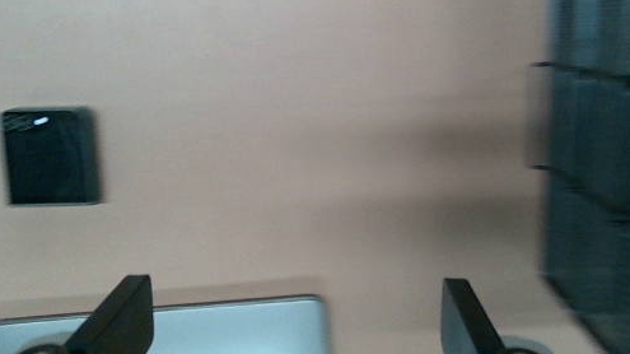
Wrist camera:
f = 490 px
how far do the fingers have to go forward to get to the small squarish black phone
9.8 in ahead.
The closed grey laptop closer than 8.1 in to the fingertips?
no
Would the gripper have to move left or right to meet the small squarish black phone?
The small squarish black phone? left.
